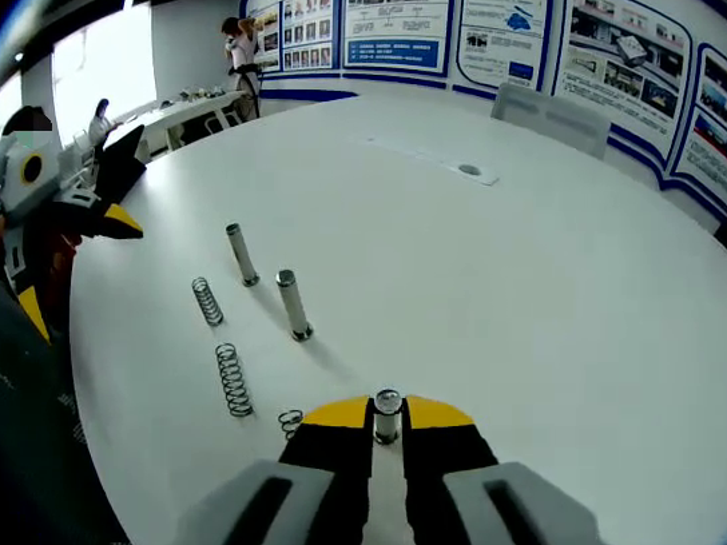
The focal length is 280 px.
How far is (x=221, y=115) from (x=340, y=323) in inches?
86.00

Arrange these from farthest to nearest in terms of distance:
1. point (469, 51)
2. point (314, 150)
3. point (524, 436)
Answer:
point (469, 51) > point (314, 150) > point (524, 436)

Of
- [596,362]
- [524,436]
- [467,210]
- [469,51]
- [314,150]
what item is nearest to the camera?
[524,436]

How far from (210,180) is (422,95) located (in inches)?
86.24

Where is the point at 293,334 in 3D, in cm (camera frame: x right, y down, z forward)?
(-5.3, 4.6, 20.2)

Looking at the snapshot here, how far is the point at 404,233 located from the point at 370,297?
0.10 metres

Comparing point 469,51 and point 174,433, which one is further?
point 469,51

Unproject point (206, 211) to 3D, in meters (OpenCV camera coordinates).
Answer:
(-0.216, -0.080, 0.337)

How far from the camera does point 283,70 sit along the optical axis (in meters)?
2.76

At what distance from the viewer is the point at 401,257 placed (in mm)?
266

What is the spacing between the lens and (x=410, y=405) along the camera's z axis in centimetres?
9.7

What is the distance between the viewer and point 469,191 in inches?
14.51

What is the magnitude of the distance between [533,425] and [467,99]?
7.458 feet

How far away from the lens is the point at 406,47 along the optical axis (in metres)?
1.77

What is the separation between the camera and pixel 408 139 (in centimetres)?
53.4

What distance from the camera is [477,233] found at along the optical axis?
0.967 ft

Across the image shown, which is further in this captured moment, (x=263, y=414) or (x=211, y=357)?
(x=211, y=357)

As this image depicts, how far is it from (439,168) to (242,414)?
16.62 inches

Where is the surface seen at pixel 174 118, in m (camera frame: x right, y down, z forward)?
(-1.349, -1.043, 1.417)

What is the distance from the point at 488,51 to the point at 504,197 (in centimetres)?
191.2

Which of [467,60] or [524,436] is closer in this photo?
[524,436]

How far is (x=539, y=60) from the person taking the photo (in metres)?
1.21

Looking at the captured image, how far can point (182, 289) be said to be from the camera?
0.773 feet
